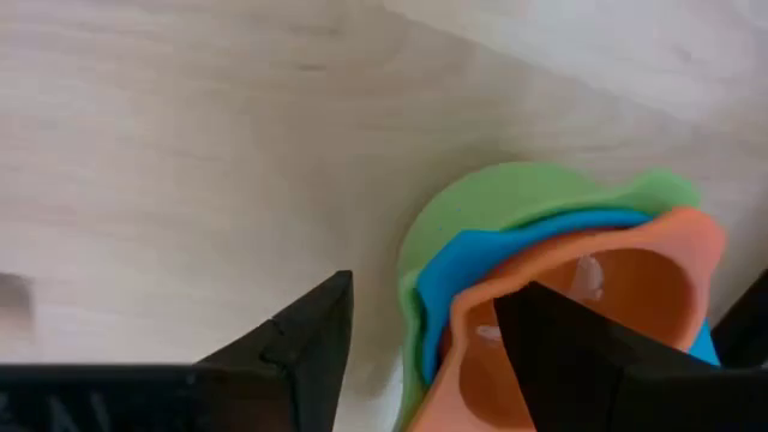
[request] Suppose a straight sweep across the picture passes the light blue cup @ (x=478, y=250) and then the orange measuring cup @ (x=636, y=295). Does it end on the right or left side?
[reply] right
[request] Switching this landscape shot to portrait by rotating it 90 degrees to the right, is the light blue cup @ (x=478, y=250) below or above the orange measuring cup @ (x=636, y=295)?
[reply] above
